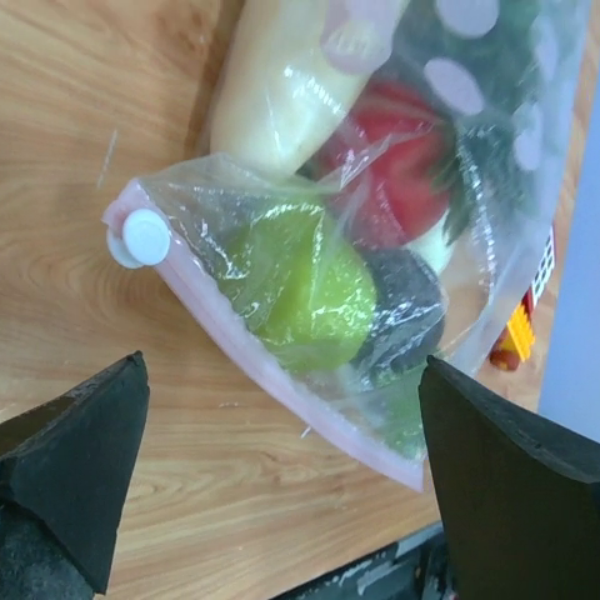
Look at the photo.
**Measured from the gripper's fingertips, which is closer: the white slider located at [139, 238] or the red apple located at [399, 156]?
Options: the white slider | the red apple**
the white slider

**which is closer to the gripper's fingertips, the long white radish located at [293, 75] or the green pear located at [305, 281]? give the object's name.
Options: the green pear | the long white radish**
the green pear

